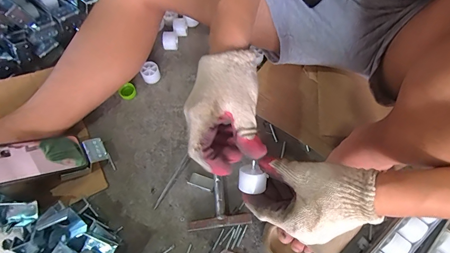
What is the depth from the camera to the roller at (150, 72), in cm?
58.9
